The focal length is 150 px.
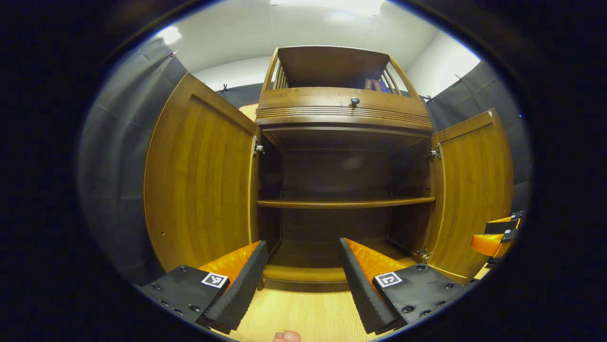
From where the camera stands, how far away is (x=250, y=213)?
357mm

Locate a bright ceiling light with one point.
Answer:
(332, 4)

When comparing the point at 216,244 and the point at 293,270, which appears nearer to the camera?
the point at 216,244

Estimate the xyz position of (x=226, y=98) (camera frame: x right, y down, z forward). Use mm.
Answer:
(-637, -738, 1039)

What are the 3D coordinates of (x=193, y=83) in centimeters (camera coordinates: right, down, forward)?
(-16.4, -15.5, 14.5)

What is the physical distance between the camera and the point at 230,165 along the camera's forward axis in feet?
0.929

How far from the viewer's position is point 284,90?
0.420m

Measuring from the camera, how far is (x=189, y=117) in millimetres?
163

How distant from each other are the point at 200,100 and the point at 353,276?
305 millimetres

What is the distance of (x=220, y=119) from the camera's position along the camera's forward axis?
0.236 meters

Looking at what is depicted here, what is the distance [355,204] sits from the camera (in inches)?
13.75

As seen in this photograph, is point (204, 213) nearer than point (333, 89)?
Yes

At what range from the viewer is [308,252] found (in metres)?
0.593

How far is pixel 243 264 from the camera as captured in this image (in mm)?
97

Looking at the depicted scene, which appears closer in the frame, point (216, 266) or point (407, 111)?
point (216, 266)

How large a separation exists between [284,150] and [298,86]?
20.48 inches

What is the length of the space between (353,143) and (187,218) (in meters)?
0.578

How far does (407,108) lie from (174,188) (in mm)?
622
